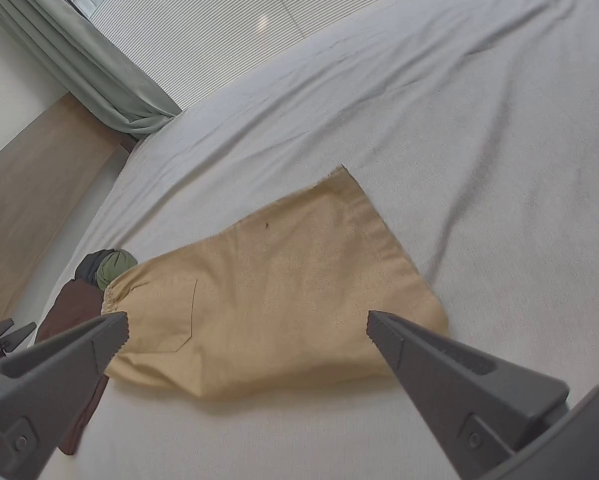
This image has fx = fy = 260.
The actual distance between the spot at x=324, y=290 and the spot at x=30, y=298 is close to 1.053 meters.
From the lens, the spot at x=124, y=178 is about 0.915 meters away.
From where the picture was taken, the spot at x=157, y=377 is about 0.292 meters away.
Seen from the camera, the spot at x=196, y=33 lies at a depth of 0.837 meters.
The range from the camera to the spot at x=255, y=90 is 0.726 meters.
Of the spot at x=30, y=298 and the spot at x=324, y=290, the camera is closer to the spot at x=324, y=290.
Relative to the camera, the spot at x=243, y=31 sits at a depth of 0.862 meters.
